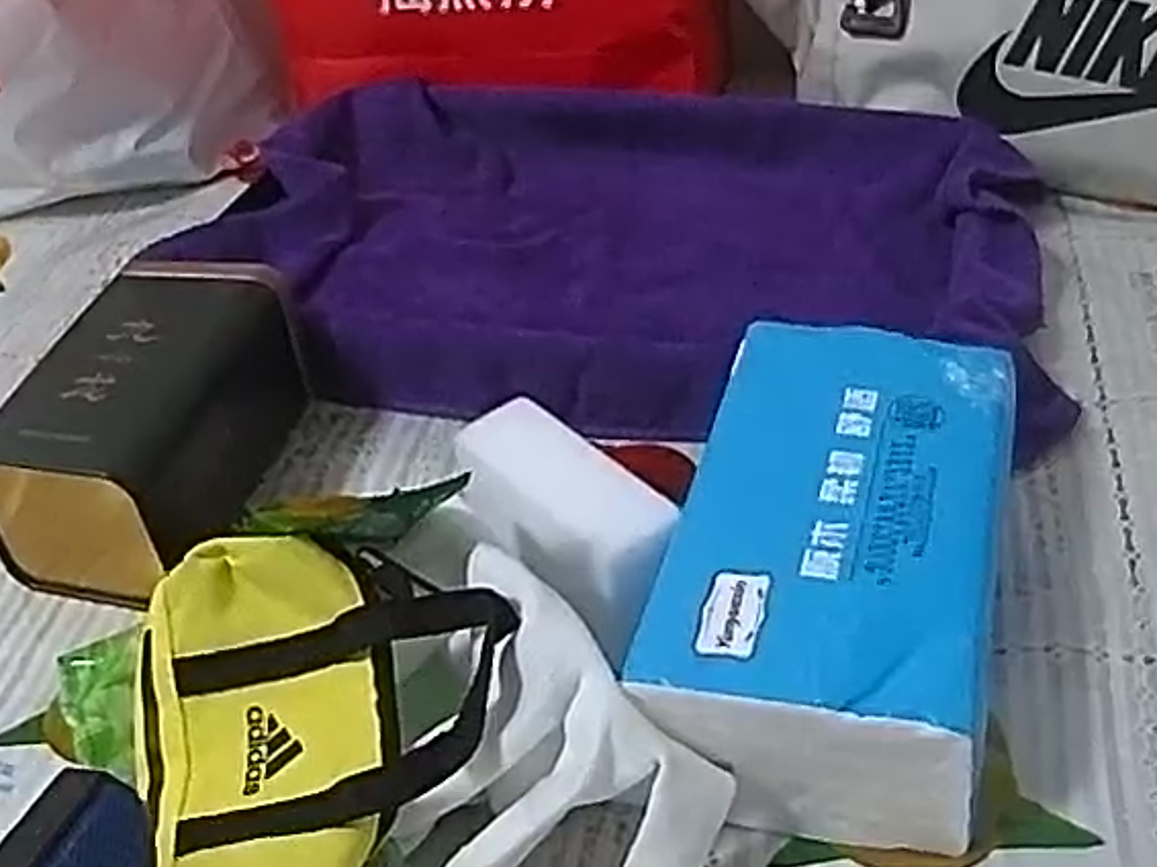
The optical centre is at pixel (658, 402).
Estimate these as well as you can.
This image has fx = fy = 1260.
Express the location of the blue tissue pack relative to the camera as a 3D vector in inches, with the axes being x forward, y left, z up.
Answer:
(12.1, -1.2, -1.9)
